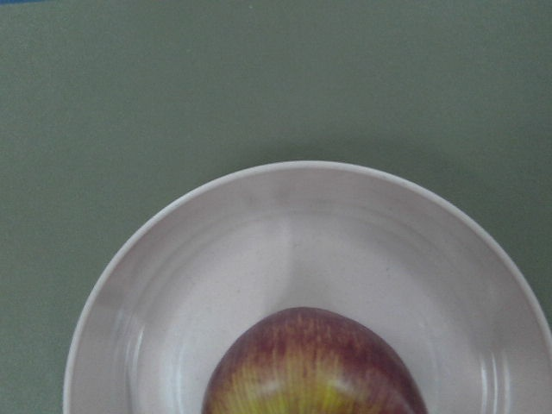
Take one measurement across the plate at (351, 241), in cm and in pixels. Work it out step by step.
Physical size ~ 17.3 cm
Opposite edges: (94, 287), (529, 287)
Size in pixels = 529 - 94 = 435 px
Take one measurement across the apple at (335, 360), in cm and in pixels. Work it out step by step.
Physical size ~ 6.2 cm
Opposite edges: (220, 360), (401, 360)
Size in pixels = 401 - 220 = 181 px
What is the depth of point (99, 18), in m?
0.193
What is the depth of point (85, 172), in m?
0.193
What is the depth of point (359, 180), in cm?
16.4
